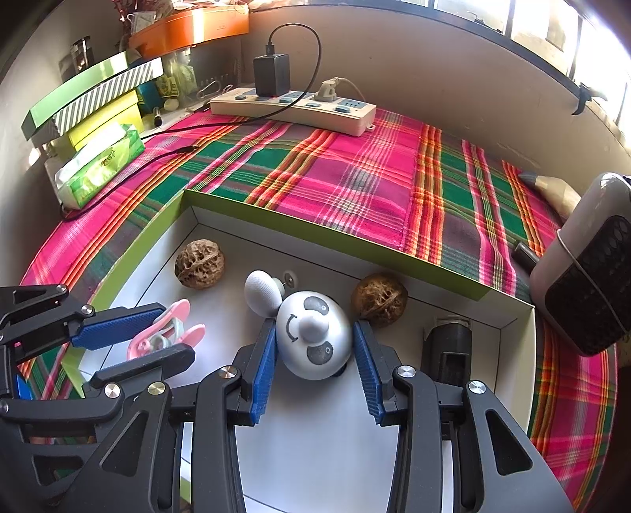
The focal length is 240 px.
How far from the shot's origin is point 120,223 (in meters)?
0.179

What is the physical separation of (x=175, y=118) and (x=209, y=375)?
456 mm

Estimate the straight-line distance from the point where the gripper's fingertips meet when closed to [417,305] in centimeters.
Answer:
6.3

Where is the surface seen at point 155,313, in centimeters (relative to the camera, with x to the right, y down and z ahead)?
(-8.5, 2.6, 10.9)

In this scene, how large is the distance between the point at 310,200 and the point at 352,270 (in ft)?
0.251

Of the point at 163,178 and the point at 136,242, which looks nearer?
the point at 136,242

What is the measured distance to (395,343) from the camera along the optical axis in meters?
0.124

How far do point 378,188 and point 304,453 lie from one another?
0.200m

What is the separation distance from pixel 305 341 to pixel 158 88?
0.601m

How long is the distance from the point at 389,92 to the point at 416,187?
28.1 cm

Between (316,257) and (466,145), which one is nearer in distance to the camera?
(316,257)

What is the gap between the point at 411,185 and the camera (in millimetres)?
210

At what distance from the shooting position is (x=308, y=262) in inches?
5.95

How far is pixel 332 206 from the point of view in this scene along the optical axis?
184 mm

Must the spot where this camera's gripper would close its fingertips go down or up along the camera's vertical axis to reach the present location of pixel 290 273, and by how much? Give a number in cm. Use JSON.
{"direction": "up", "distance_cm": 3.1}

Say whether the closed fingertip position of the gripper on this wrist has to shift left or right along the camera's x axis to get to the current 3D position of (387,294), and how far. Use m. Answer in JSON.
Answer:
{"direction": "right", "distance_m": 0.036}

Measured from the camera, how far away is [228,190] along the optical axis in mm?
195

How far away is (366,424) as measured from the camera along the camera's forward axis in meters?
0.101

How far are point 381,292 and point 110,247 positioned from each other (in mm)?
223

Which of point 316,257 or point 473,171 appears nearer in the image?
point 316,257

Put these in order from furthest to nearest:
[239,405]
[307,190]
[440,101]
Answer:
[440,101]
[307,190]
[239,405]

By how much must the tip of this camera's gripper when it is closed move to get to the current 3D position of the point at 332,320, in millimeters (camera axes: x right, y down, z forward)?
(8, -10, -17)

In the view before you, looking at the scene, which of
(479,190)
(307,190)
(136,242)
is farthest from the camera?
(479,190)

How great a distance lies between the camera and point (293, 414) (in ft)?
0.343

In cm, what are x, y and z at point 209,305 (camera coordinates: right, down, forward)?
(-6.3, 2.4, 13.6)

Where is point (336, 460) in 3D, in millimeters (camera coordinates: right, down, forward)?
(11, 96, 90)

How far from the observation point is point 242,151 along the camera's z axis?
0.236m
